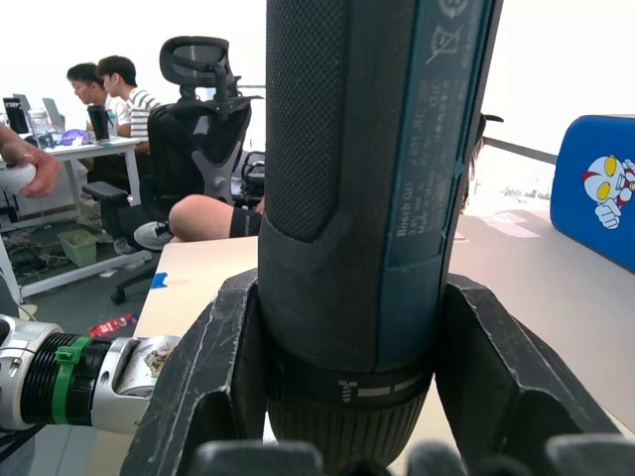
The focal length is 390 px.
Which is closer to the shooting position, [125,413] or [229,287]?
[229,287]

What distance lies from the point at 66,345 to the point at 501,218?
27.61 inches

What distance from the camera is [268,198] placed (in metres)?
0.07

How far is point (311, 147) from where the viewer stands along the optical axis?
58 millimetres

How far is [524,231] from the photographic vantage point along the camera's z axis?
664 mm

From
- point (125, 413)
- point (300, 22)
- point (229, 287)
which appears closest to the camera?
point (300, 22)

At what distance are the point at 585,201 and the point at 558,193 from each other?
0.06 m

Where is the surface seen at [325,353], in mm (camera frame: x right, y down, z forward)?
(1, 21, 68)

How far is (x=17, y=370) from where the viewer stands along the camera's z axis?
0.758ft

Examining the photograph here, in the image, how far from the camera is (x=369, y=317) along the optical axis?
0.208 feet

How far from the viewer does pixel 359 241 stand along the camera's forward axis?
5.9cm

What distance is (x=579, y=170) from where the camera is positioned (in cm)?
59.9

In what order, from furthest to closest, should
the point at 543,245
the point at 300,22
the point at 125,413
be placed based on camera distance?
1. the point at 543,245
2. the point at 125,413
3. the point at 300,22

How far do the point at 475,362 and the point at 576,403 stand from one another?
15 millimetres

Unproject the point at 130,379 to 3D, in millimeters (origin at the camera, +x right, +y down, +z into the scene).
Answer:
(-119, 91, 242)

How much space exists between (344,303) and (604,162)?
0.65 meters

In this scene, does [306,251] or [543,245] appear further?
[543,245]

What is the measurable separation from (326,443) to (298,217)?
48mm

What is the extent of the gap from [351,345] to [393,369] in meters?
0.01

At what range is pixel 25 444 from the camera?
27.4cm

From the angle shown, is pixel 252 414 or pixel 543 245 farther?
pixel 543 245

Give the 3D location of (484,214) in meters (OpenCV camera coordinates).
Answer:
(0.318, -0.038, 0.749)

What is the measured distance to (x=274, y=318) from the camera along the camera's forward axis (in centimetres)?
7.2
